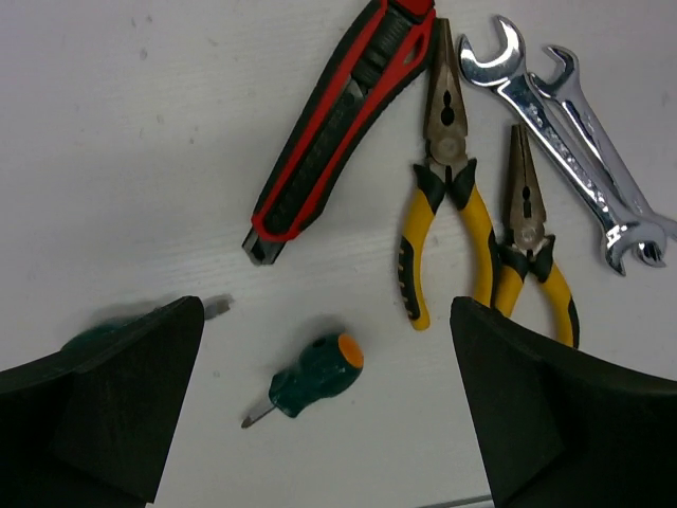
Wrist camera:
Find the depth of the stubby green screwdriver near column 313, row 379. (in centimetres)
Approx. 23.1 centimetres.
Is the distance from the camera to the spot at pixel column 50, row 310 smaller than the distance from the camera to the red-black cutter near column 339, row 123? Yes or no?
No.
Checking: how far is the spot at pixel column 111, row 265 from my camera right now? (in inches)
Approx. 9.1 inches.
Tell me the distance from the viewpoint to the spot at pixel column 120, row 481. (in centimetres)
Approx. 9.5 centimetres.
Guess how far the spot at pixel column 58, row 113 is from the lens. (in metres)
Approx. 0.204 metres.
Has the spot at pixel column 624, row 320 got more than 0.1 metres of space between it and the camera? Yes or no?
Yes.
